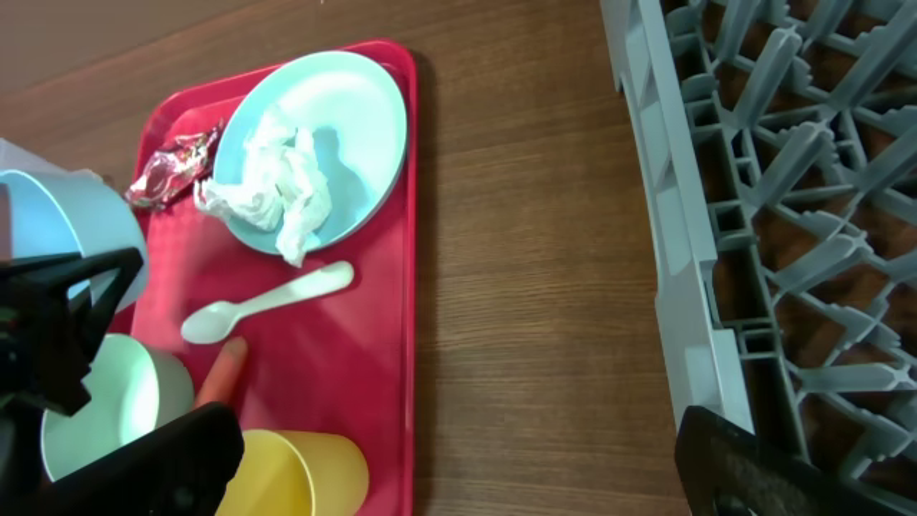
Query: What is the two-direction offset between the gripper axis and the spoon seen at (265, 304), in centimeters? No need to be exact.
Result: Left by 15 cm; down by 12 cm.
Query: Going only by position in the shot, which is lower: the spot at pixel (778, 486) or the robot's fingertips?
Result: The spot at pixel (778, 486).
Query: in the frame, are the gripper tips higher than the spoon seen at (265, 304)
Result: No.
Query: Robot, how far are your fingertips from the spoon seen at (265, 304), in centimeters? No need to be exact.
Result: 31 cm.
